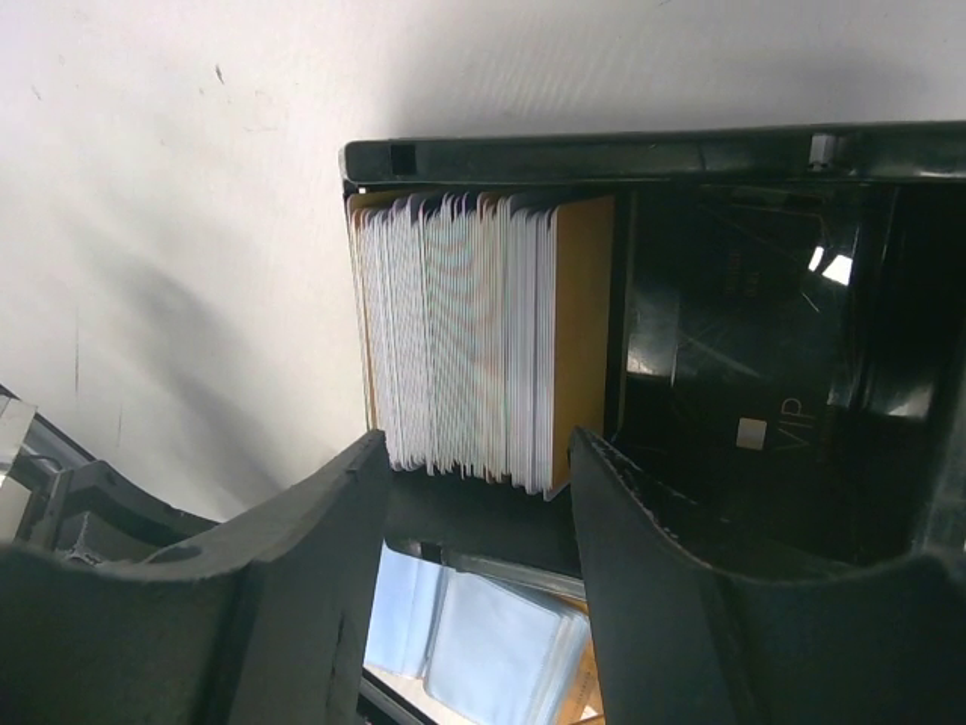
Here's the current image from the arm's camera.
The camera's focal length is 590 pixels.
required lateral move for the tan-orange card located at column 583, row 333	Right.
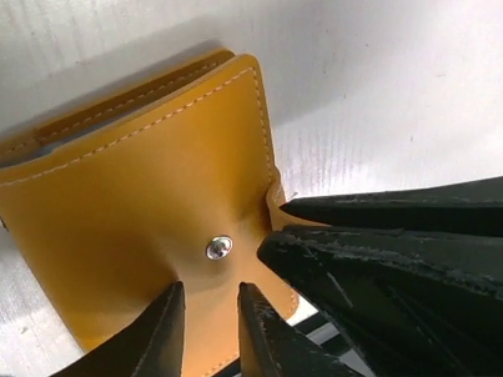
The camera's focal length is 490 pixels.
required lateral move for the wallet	Left.
